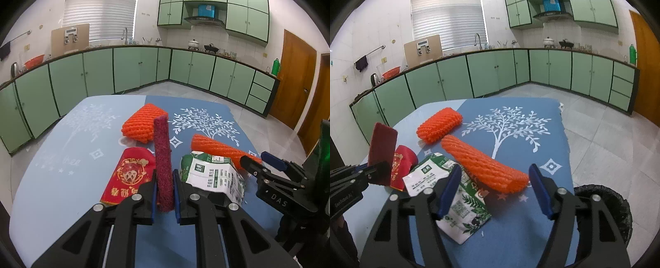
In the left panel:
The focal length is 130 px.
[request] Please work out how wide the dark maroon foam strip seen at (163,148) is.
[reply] About 0.011 m, judging by the image.
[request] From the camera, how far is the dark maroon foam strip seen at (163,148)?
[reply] 0.090 m.
